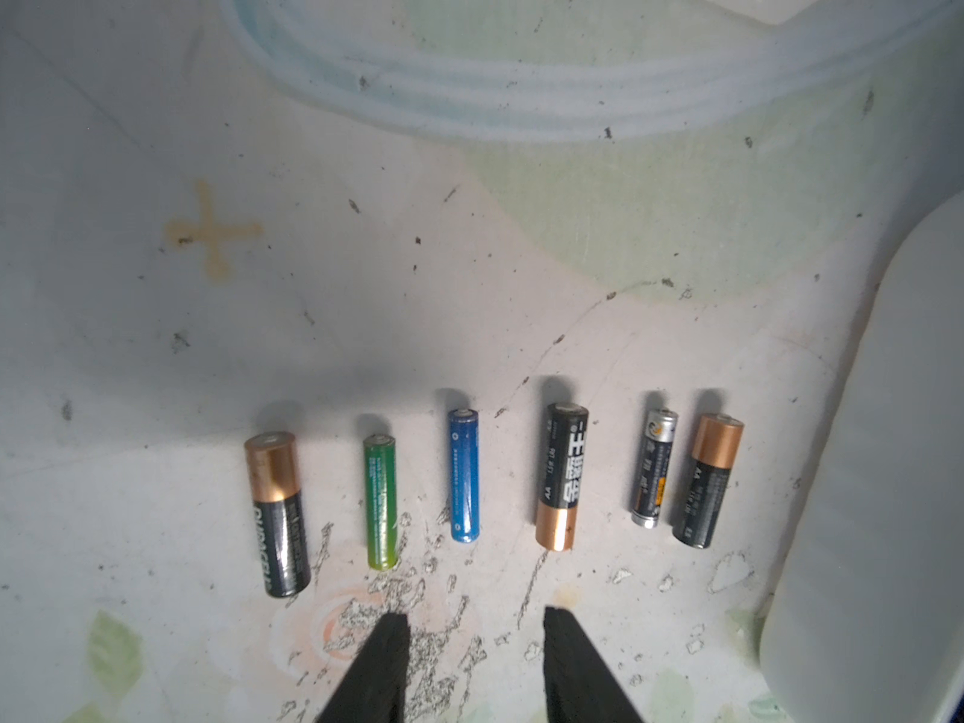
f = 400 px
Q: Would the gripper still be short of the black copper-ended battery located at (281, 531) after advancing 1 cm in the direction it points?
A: yes
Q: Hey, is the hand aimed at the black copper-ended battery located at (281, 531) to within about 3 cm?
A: no
